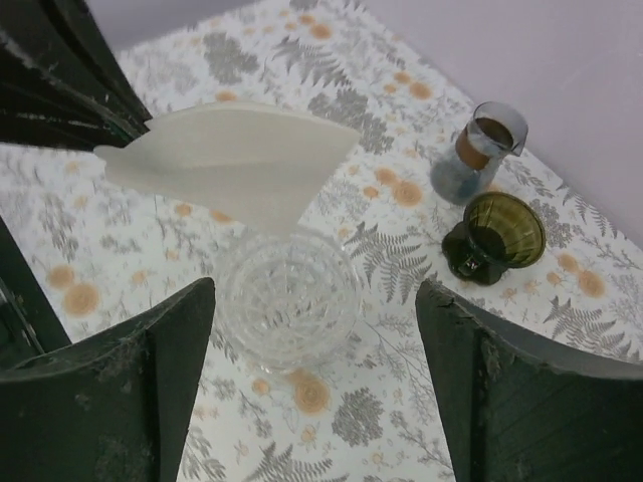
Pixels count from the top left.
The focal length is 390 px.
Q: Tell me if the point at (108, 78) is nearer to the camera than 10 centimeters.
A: No
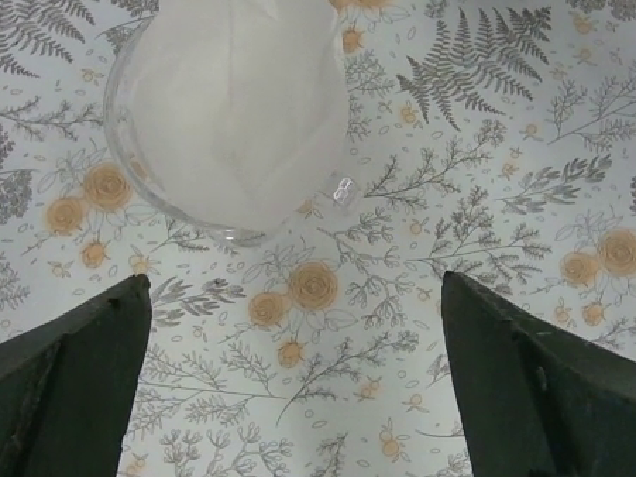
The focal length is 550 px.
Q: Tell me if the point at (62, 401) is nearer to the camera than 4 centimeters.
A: No
